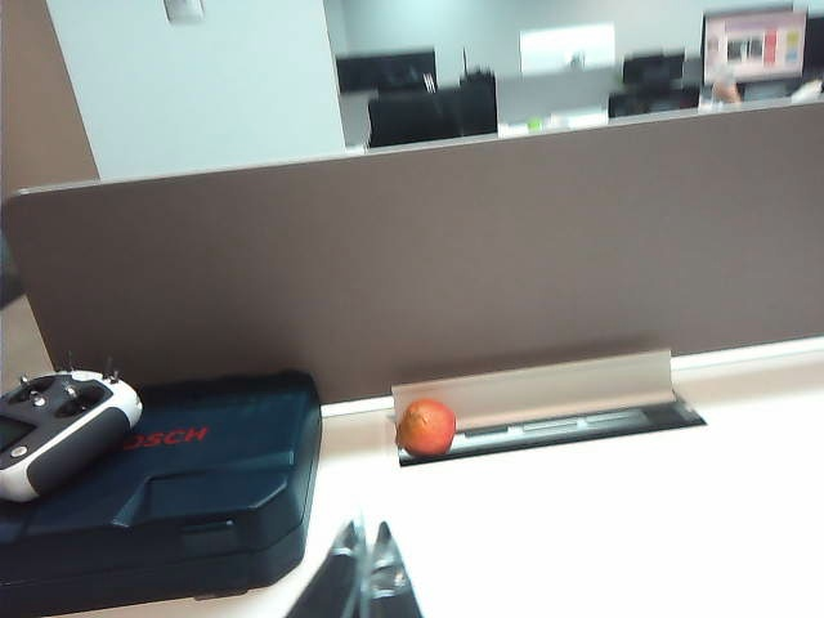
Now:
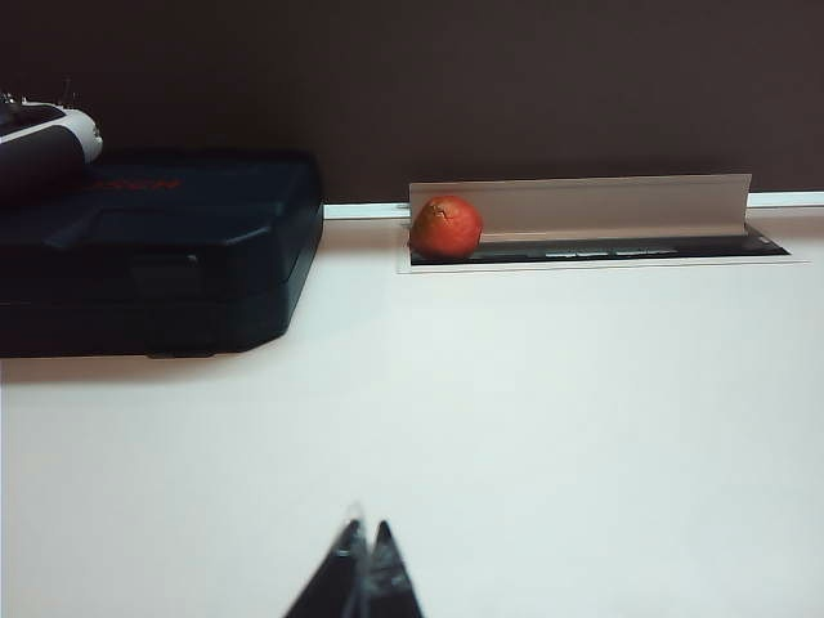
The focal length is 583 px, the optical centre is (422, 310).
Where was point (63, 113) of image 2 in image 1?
[111, 392]
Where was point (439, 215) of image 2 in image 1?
[419, 422]
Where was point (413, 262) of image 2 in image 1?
[402, 461]
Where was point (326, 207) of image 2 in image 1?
[323, 410]
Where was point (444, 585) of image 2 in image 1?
out of view
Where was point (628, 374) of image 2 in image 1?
[580, 576]
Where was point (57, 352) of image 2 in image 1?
[121, 603]
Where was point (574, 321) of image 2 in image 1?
[536, 520]
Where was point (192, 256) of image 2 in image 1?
[230, 522]
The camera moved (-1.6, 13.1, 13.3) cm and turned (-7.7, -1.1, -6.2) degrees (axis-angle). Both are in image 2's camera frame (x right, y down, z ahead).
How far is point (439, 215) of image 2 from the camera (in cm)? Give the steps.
Same point in image 1: (419, 422)
Lens distortion: small
With the camera's turn undone = (419, 422) rotated by (7.7, 1.1, 6.2) degrees = (422, 342)
Parallax in y = 342 - 215 = 127 px
Pixels from centre = 342 - 310 = 32 px
Depth = (focal length * move down - pixels from centre * move ahead) / parallax = (583 * 13.1 - 32 * 13.3) / 127 = (7637.3 - 425.6) / 127 = 7211.7 / 127 = 56.8 cm
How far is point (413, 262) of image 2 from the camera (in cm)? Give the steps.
Same point in image 1: (402, 461)
Lens distortion: small
With the camera's turn undone = (402, 461) rotated by (7.7, 1.1, 6.2) degrees = (402, 377)
Parallax in y = 377 - 262 = 115 px
Pixels from centre = 377 - 310 = 67 px
Depth = (focal length * move down - pixels from centre * move ahead) / parallax = (583 * 13.1 - 67 * 13.3) / 115 = (7637.3 - 891.1) / 115 = 6746.2 / 115 = 58.7 cm
